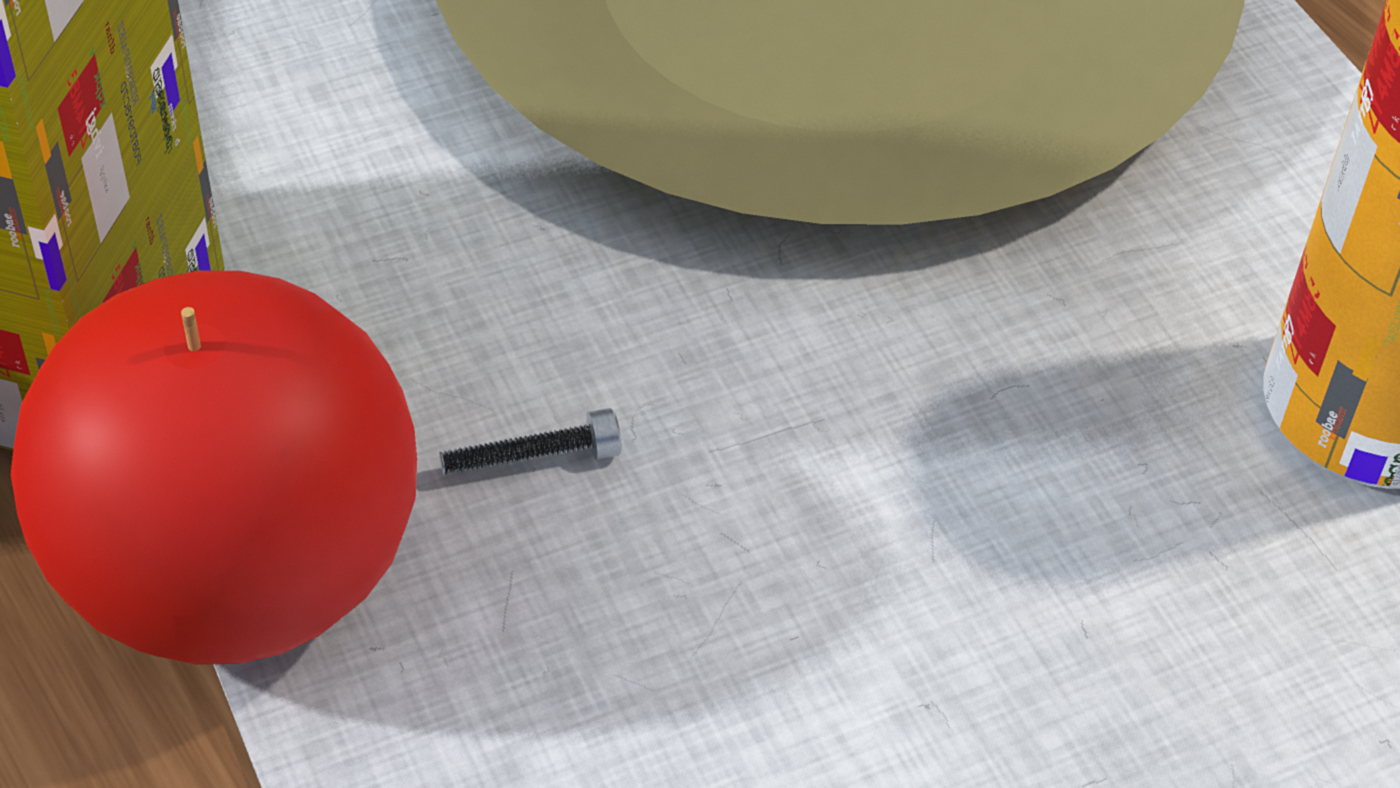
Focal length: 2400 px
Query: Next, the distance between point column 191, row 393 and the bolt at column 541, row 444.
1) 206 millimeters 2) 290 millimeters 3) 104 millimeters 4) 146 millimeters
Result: 3
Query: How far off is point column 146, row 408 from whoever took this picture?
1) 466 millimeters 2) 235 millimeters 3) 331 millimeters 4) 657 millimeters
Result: 1
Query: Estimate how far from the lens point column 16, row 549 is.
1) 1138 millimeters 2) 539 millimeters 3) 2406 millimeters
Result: 2
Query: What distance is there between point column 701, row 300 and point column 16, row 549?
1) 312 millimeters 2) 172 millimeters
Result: 2
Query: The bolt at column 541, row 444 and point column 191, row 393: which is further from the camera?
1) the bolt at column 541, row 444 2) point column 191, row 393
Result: 1
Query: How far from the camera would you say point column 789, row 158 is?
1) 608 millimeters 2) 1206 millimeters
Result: 1
